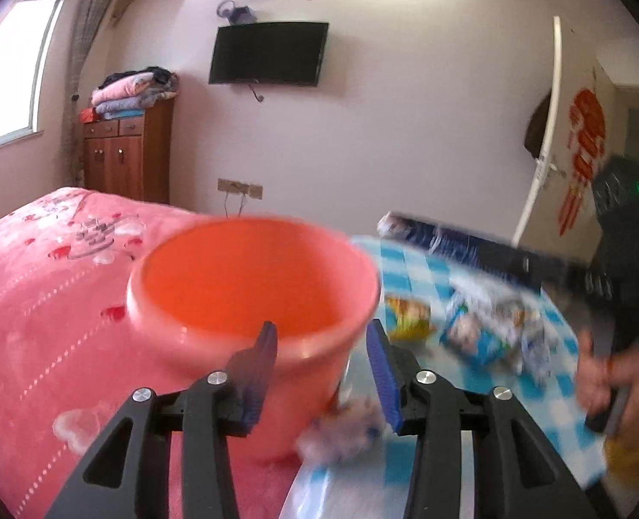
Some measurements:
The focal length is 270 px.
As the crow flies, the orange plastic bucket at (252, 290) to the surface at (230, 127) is 63 in.
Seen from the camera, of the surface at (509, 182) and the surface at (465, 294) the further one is the surface at (509, 182).
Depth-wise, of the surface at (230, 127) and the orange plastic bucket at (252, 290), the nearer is the orange plastic bucket at (252, 290).
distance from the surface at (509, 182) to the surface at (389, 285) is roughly 57 in
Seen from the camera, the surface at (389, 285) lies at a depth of 18 in.
